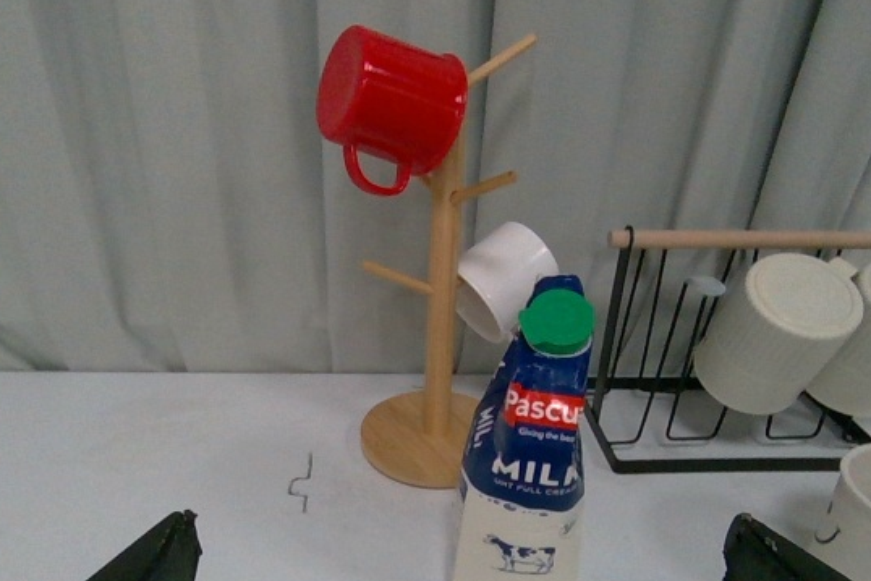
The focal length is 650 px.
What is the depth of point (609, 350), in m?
0.53
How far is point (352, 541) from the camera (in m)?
0.45
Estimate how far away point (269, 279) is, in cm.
57.2
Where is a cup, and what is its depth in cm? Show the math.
Location: (392, 96)
Edge pixels: (363, 188), (409, 45)
Size in pixels = √((409 − 363)² + (188 − 45)²) = 150 px
Real size ≈ 8.4 cm
Distance = focal length × real size ÷ size in pixels = 650 × 8.4 ÷ 150 = 36.4 cm
